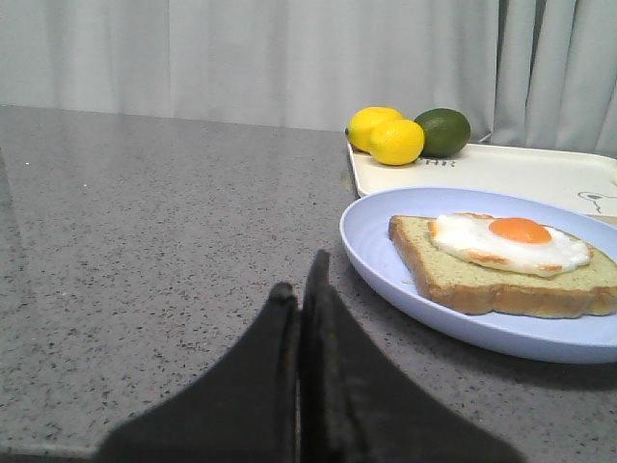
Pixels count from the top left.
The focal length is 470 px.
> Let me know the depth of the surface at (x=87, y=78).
757 mm.
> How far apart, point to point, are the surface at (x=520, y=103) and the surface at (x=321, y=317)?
770 mm.
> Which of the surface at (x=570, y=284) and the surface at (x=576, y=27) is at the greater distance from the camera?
The surface at (x=576, y=27).
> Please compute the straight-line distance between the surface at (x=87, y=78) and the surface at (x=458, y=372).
729 mm.
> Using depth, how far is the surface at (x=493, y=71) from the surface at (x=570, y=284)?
530 mm.
